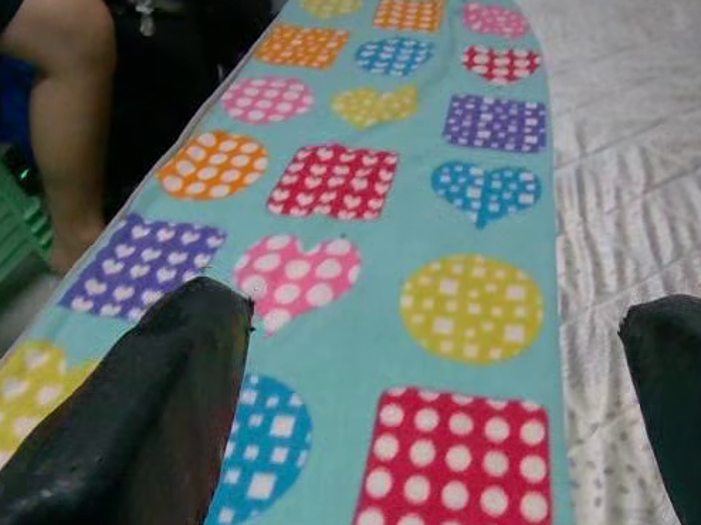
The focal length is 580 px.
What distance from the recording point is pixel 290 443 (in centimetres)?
43.8

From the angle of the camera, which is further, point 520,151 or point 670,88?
point 670,88

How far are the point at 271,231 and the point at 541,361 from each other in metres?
0.304

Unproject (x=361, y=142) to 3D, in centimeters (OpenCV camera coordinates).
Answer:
(1.4, -15.0, 73.3)

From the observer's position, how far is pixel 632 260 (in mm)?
566

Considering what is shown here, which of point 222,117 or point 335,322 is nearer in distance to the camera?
point 335,322

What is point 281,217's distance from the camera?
633 mm

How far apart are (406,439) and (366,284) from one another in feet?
0.551

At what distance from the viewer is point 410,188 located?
66.4 centimetres

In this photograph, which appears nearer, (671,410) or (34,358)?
(671,410)

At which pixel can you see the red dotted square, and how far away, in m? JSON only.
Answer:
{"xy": [450, 487], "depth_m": 0.405}

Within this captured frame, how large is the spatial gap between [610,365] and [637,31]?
74.4cm

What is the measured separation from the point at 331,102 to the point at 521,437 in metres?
0.541

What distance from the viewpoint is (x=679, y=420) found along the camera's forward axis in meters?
0.083

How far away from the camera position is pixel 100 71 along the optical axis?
0.897 meters

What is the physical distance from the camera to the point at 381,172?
68.7 cm

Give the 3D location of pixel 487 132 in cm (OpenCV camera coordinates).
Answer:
(17.7, -16.7, 74.4)

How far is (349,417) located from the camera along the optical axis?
45.0 cm
